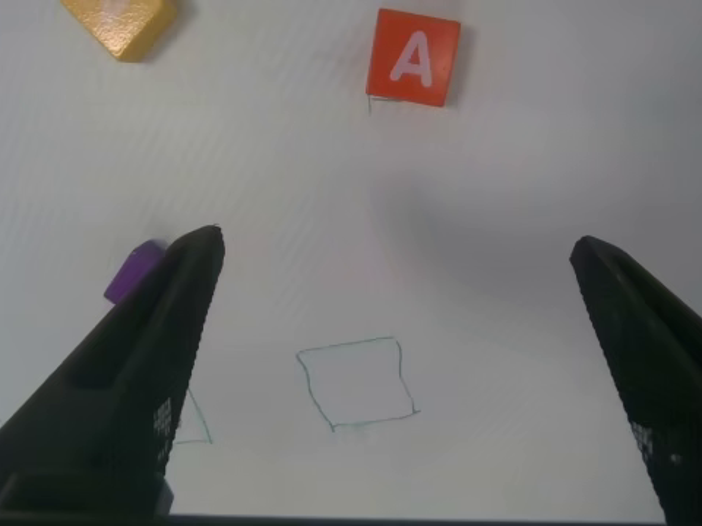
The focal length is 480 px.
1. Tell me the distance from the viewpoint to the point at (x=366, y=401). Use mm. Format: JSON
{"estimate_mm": 242}
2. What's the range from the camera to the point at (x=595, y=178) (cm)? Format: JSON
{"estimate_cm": 19.8}
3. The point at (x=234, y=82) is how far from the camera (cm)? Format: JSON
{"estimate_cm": 19.5}
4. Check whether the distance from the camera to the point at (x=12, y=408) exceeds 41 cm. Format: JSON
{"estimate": false}
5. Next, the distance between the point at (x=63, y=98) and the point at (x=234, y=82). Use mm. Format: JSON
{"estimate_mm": 74}
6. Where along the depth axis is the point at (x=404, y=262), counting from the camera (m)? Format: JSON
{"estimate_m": 0.215}
